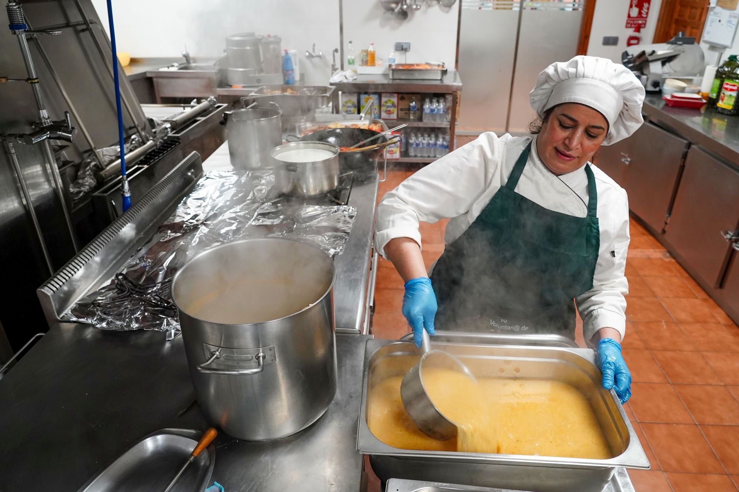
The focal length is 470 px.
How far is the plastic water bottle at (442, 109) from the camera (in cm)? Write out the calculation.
Endpoints: (441, 97), (441, 122)
Physical span: about 25.6 cm
Span in the image = 122 - 97 = 25 px
Depth = focal length * physical span / span in the image = 470 * 25.6 / 25 = 481.3 cm
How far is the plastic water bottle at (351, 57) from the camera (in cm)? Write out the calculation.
Endpoints: (350, 40), (351, 70)
Physical span: about 33.5 cm
Span in the image = sqrt((351 - 350)^2 + (70 - 40)^2) = 30 px
Depth = focal length * physical span / span in the image = 470 * 33.5 / 30 = 524.8 cm
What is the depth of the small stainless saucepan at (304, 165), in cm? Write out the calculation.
Endpoints: (273, 169), (339, 170)
Physical span: about 27.3 cm
Span in the image = sqrt((339 - 273)^2 + (170 - 169)^2) = 66 px
Depth = focal length * physical span / span in the image = 470 * 27.3 / 66 = 194.4 cm
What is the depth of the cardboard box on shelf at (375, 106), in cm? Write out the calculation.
Endpoints: (373, 93), (373, 116)
Physical span: about 24.9 cm
Span in the image = 116 - 93 = 23 px
Depth = focal length * physical span / span in the image = 470 * 24.9 / 23 = 508.8 cm
